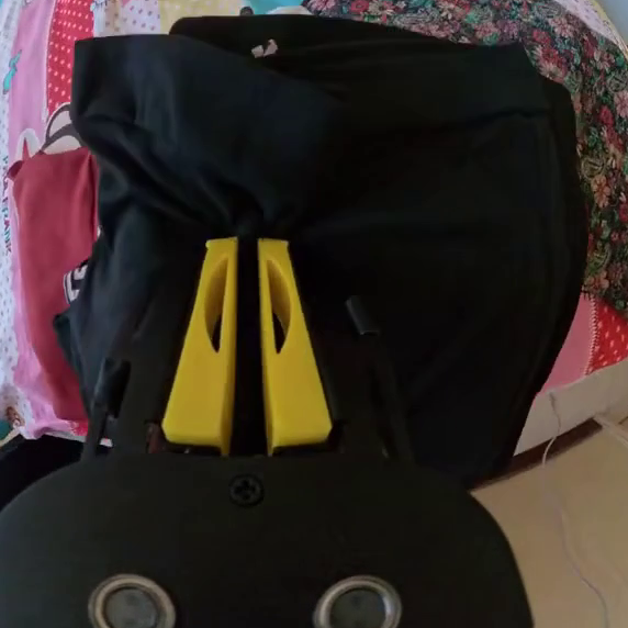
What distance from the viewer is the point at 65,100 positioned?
0.241m

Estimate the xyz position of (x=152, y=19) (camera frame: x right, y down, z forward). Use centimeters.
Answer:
(-17.4, -34.1, 21.4)

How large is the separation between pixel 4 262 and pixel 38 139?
195 millimetres

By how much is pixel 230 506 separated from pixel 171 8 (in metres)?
0.438

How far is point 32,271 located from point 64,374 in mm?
126

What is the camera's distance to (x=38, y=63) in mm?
227

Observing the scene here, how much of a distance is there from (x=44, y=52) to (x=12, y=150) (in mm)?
167

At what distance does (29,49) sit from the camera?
0.222 m

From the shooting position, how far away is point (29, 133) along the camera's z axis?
0.255 metres

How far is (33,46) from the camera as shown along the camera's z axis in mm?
220

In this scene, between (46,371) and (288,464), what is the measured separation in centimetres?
36.8

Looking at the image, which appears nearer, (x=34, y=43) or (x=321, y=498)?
(x=321, y=498)

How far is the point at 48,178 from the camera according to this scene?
234mm

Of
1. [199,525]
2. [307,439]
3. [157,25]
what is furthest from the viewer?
[157,25]

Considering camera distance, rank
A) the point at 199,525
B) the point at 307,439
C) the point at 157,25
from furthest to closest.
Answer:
the point at 157,25
the point at 307,439
the point at 199,525

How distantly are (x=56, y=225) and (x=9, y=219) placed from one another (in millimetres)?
169

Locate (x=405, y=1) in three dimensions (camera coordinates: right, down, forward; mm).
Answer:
(114, -297, 202)

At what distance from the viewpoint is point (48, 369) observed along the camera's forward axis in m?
0.268

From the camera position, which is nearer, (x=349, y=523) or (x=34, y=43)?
(x=349, y=523)

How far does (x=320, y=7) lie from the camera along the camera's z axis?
0.219 m

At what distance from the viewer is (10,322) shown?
30.5cm

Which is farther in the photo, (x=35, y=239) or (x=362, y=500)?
(x=35, y=239)

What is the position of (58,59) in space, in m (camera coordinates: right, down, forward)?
(-0.343, -0.344, 0.225)
